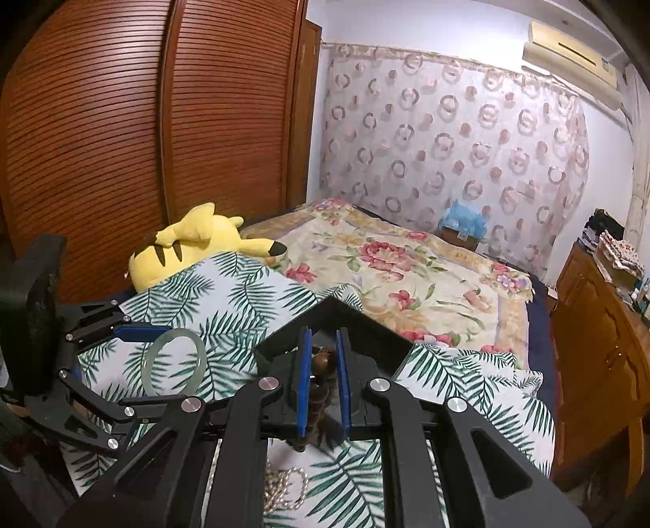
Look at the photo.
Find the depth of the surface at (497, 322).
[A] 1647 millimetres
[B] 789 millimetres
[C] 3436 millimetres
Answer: [B]
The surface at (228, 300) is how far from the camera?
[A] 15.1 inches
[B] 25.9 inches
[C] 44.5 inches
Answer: [A]
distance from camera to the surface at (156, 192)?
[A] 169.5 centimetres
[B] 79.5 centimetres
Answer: [B]
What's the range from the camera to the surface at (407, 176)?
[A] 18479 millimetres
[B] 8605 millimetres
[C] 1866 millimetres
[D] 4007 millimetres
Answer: [C]
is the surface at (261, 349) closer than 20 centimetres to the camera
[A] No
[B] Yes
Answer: [A]
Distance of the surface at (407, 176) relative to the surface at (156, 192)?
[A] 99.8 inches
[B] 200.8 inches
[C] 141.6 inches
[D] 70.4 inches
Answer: [D]
